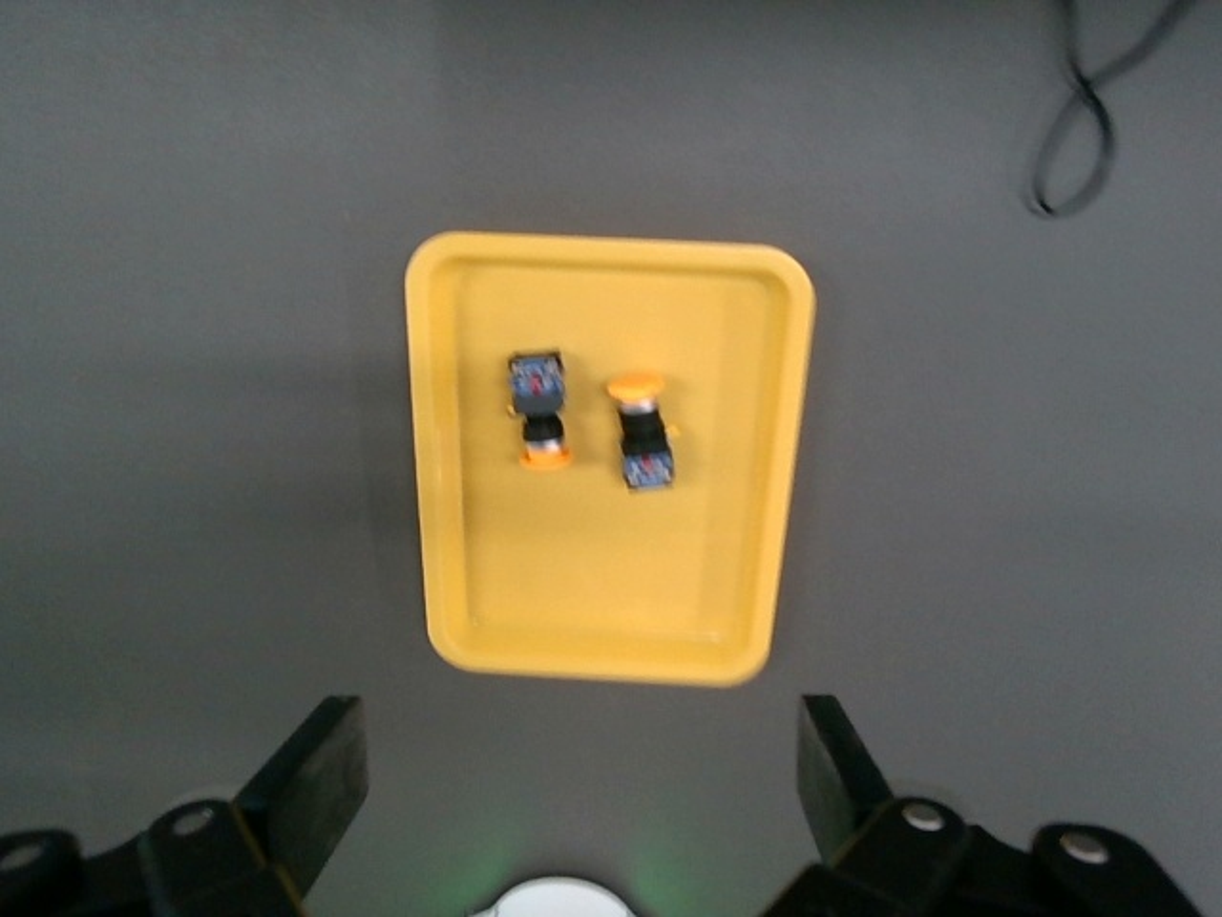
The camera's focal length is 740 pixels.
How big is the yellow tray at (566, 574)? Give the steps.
Physical span ≈ 26.7 cm
Opposite edges: (416, 450), (792, 468)
Apparent span = sqrt((792 - 416)^2 + (468 - 450)^2) = 376 px
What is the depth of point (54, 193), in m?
0.501
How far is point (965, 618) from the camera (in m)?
0.588
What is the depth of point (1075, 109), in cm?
45.8
